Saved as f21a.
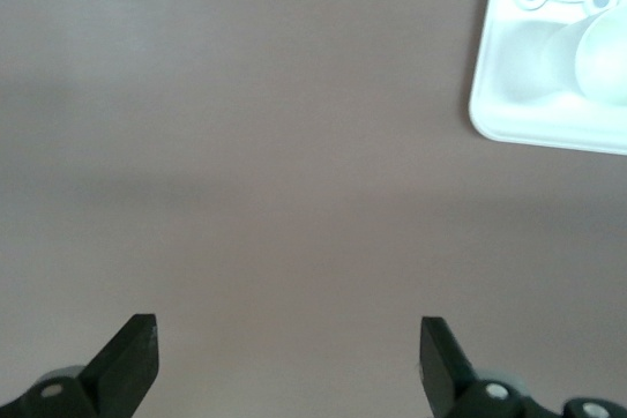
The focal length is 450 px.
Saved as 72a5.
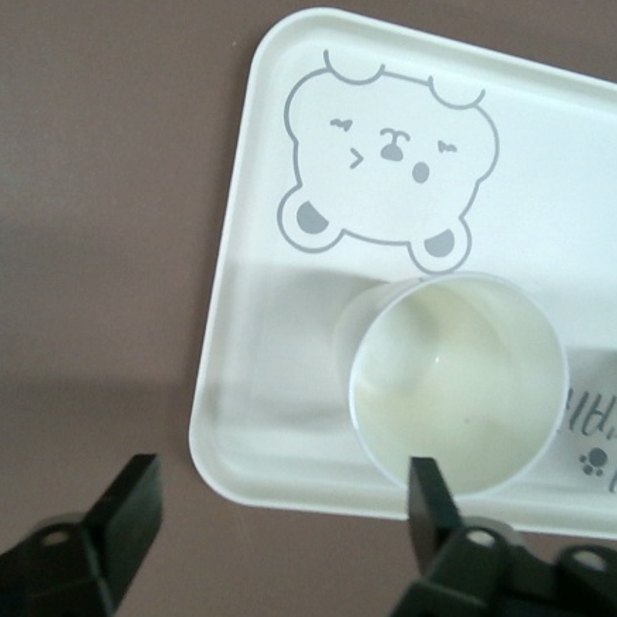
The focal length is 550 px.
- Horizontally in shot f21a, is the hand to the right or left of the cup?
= left
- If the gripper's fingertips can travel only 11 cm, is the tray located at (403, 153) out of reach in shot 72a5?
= yes
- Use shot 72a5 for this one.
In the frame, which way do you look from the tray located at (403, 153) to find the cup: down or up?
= down
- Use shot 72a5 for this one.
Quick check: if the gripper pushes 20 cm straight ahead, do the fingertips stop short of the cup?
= no
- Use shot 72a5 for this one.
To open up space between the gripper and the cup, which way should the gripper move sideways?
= left
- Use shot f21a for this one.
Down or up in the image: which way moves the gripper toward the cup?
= up
